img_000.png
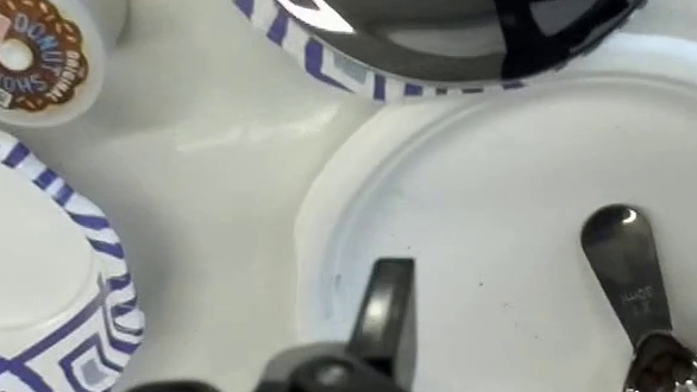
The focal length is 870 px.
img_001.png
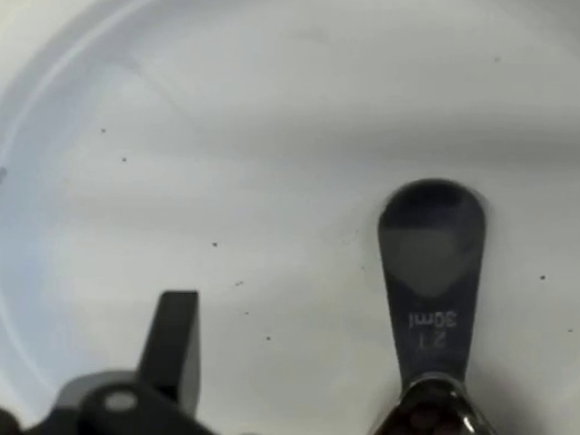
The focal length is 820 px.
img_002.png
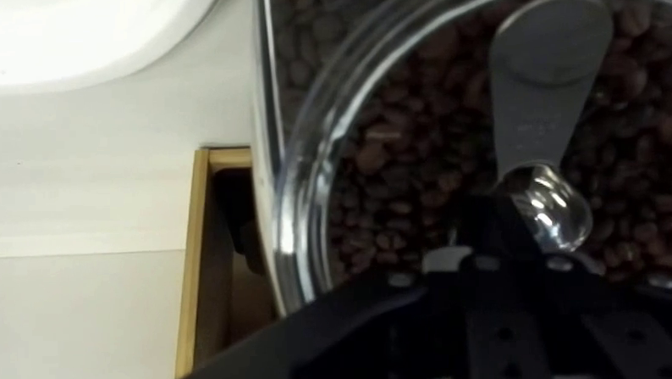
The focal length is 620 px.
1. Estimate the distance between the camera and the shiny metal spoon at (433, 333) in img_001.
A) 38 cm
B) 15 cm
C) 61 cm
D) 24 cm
D
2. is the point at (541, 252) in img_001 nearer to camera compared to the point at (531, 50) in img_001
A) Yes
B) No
B
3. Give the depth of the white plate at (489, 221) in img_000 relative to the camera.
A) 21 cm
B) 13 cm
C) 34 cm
C
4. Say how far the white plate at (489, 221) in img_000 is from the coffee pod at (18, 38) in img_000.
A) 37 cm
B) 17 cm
B
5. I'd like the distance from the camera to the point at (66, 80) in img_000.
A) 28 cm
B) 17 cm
A
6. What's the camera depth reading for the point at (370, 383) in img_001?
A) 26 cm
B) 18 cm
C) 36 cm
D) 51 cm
A
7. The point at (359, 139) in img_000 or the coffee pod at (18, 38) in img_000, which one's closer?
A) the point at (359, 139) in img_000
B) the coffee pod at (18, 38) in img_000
B
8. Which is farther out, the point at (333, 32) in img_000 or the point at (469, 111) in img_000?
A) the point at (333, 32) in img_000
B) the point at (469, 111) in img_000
B
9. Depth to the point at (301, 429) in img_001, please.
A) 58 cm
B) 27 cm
B
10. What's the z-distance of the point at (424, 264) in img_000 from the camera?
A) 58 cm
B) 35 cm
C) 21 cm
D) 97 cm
B
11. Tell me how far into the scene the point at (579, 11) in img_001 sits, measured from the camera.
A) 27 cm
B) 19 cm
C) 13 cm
B
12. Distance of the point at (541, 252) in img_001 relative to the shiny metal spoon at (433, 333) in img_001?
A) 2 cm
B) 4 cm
B
